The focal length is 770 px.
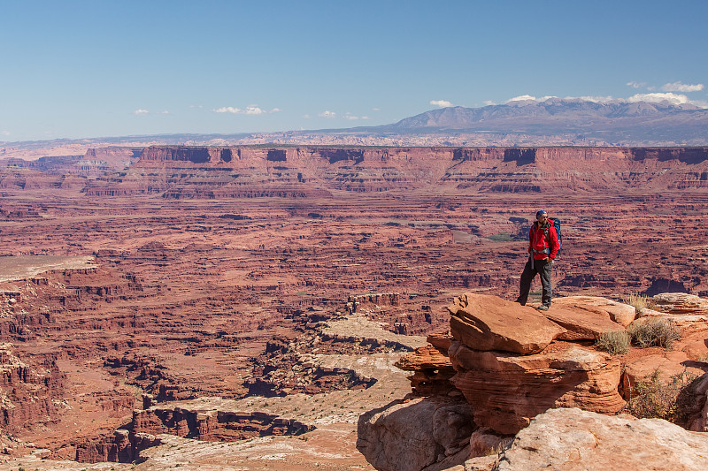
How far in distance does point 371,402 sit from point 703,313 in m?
27.0

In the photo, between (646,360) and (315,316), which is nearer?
(646,360)

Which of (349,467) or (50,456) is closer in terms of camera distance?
(349,467)

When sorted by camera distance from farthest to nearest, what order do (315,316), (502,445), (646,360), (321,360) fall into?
(315,316), (321,360), (646,360), (502,445)

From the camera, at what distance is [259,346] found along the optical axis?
7312 cm

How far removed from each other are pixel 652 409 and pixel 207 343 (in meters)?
64.7

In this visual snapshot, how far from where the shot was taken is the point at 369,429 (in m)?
19.1

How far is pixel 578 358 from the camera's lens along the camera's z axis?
14.4 meters

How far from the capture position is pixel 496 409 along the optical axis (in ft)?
49.9

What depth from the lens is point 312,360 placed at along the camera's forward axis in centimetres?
5638

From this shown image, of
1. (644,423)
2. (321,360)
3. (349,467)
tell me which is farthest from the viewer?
(321,360)

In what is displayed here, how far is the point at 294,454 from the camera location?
34094 mm

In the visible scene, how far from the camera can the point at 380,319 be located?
236 ft

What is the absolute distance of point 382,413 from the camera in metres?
19.0

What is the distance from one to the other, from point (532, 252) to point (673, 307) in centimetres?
440

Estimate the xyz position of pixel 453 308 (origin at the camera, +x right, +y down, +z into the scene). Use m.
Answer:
(2.11, 1.56, 16.23)

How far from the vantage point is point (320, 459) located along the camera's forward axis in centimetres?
3241

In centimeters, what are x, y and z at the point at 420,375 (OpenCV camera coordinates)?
(165, 346, 1892)

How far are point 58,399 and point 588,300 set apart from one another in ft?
153

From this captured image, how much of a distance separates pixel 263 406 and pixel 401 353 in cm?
1158

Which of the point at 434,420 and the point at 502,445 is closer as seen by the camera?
the point at 502,445

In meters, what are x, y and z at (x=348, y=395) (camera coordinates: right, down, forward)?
(-0.36, 9.90, 47.31)

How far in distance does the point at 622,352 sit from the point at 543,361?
7.32 feet
